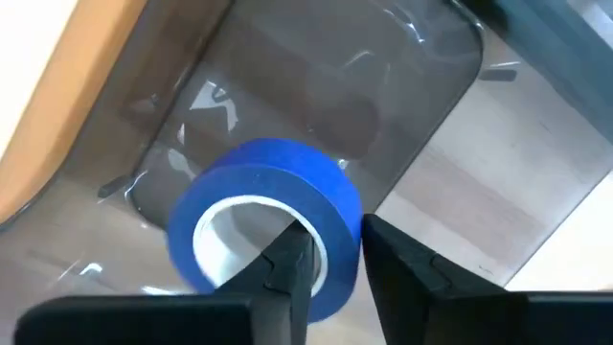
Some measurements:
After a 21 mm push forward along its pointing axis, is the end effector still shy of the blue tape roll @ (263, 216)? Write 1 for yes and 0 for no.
1
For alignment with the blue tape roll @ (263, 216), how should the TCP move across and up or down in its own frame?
left: 36 mm and down: 24 mm
